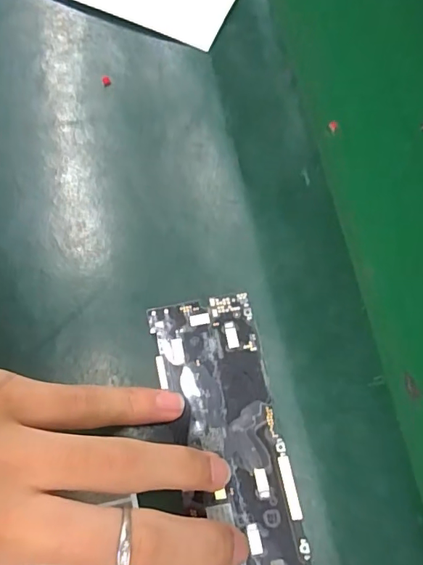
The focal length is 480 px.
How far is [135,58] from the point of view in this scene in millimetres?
255

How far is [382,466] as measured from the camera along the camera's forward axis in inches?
7.87

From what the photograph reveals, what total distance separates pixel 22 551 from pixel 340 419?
133mm

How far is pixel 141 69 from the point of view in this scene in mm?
254

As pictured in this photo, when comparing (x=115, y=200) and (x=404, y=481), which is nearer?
(x=404, y=481)

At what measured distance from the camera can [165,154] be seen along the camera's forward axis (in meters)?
0.242

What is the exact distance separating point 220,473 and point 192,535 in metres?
0.033

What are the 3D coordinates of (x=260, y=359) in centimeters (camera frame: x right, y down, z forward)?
(2.0, 3.4, 20.8)

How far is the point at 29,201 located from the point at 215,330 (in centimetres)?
10.7

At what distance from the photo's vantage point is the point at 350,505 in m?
0.193

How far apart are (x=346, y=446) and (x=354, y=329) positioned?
0.165 feet

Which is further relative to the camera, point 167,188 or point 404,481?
point 167,188

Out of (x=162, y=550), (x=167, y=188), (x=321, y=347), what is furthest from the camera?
(x=167, y=188)

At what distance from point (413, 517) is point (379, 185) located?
149mm

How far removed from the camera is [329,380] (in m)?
0.209

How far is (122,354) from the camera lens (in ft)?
0.671

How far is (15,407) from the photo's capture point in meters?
0.152

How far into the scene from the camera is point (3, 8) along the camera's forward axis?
0.259 metres

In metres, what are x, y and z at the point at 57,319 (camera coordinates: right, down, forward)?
(-0.068, 0.017, 0.207)

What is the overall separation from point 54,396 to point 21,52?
185mm

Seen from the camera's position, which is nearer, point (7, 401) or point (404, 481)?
point (7, 401)

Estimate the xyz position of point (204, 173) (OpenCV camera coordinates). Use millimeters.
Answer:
(-4, -51, 238)

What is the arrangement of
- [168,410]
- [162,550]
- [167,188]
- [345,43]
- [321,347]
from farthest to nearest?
[345,43], [167,188], [321,347], [168,410], [162,550]
